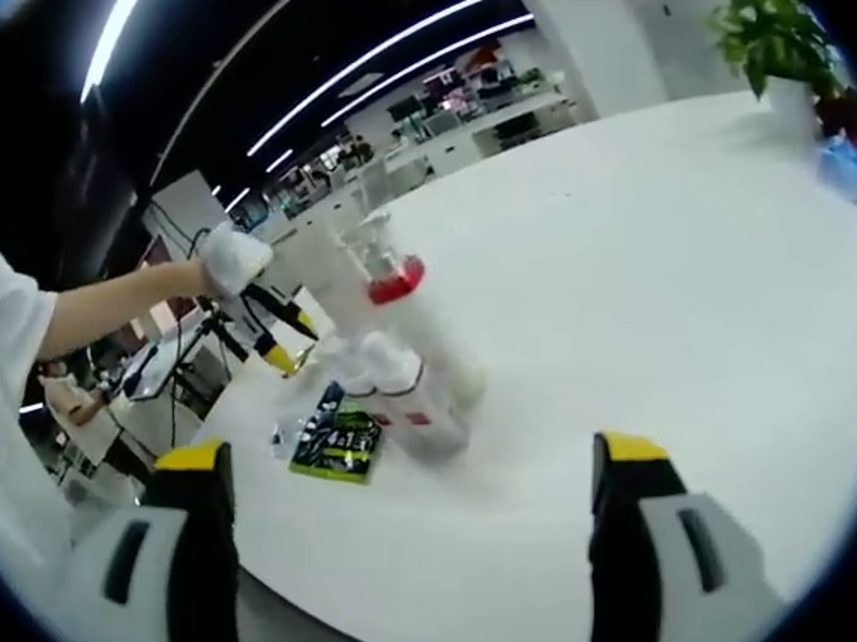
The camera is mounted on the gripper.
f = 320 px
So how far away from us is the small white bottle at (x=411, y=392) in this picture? Roughly 7 in from the viewpoint.
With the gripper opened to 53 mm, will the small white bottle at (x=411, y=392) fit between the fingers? Yes.
